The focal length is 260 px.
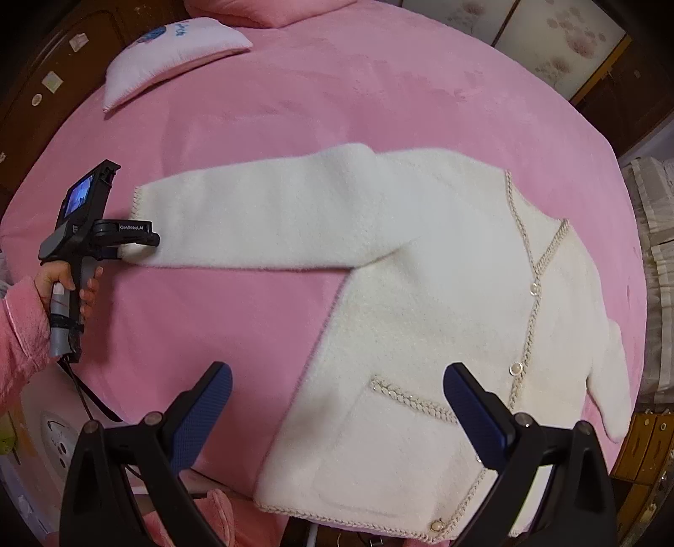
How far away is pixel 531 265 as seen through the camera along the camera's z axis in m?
0.327

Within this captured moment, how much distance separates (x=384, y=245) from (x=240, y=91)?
1.403ft

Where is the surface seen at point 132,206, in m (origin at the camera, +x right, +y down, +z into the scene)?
(-0.327, -0.134, 0.302)

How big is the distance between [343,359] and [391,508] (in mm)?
217

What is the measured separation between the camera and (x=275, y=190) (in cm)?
31.5

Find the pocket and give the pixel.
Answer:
(391, 446)

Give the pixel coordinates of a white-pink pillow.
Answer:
[172,55]

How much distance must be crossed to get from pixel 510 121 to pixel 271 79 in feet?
1.928

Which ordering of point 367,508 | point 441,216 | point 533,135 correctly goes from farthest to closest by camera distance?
point 533,135, point 441,216, point 367,508

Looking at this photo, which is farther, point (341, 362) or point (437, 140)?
point (437, 140)

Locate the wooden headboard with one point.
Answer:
(46, 84)

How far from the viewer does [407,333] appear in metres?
0.290

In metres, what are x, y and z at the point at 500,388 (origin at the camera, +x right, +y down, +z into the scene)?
(0.223, 0.134, 0.282)

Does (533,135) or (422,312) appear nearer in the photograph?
(422,312)

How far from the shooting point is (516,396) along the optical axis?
0.919 feet

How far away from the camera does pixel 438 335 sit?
11.48 inches

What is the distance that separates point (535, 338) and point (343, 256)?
31.3cm

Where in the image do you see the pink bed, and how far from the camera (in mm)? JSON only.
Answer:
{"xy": [337, 92], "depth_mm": 399}

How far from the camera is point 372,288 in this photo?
0.299 meters

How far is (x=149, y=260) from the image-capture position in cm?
28.1

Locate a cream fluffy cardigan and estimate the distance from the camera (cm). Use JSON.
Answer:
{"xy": [442, 303], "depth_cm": 29.9}

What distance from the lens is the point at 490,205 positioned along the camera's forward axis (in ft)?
1.144

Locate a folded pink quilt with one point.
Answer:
(261, 8)
